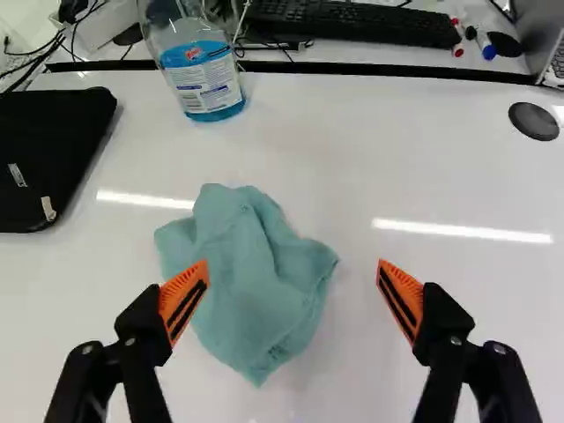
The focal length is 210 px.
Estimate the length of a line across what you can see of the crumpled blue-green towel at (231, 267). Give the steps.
True size ≈ 21.3 cm
Endpoints: (175, 220), (313, 336)
Size in pixels = √((313 − 175)² + (336 − 220)²) = 180 px
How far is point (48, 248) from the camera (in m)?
0.271
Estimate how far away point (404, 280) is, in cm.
14.5
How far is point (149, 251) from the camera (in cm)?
27.3
